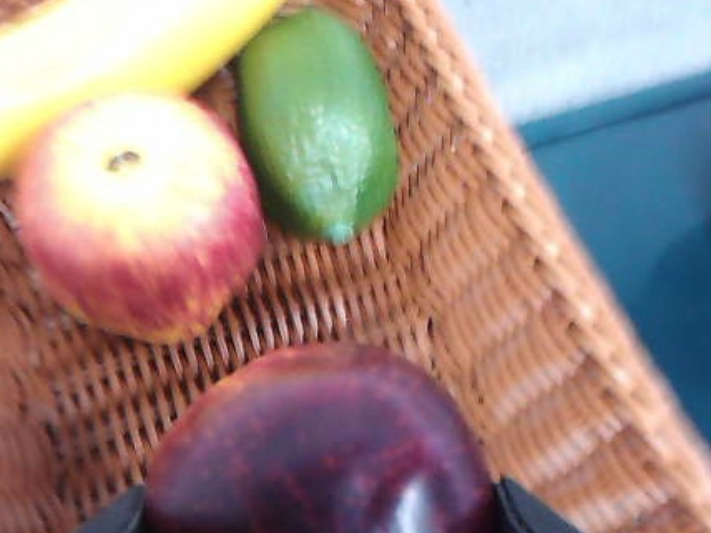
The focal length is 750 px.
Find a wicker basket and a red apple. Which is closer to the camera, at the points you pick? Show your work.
Wicker basket: at (2, 417), depth: about 22.8 cm
Red apple: at (142, 229), depth: about 20.1 cm
Compare the depths: 20.1 < 22.8
Answer: red apple
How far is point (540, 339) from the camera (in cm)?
21.9
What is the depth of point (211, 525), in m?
0.10
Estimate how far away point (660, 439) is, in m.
0.19
